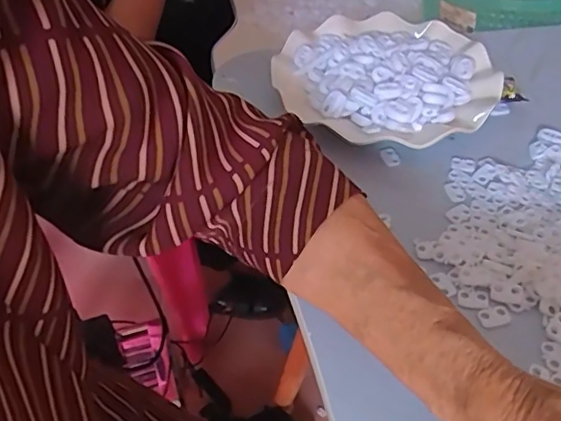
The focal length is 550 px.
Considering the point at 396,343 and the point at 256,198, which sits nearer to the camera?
the point at 396,343

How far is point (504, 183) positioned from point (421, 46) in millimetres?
165

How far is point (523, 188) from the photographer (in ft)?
1.220

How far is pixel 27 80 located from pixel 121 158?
5.8 centimetres

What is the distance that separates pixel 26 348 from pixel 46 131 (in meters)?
0.097

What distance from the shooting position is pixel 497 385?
0.186 metres

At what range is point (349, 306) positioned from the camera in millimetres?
253

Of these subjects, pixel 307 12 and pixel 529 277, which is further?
pixel 307 12

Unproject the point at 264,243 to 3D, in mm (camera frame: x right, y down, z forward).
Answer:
(-7, 18, 291)

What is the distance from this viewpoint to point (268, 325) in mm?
1309

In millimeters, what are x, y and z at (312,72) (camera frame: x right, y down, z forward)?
(29, -114, 469)

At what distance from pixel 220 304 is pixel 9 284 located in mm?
991

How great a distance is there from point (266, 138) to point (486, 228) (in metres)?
0.158

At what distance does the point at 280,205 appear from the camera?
28.9 cm

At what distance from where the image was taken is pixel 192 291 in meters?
1.067

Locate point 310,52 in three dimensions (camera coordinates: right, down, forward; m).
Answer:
(0.027, -0.134, 0.482)

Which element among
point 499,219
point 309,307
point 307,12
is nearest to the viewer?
point 309,307

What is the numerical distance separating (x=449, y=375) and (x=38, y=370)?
0.186 metres

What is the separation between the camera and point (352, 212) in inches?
10.78

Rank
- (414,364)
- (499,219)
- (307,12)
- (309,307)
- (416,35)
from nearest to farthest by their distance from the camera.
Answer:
(414,364) → (309,307) → (499,219) → (416,35) → (307,12)

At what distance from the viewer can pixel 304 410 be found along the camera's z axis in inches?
40.56

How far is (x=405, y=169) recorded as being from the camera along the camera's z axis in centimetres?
40.7
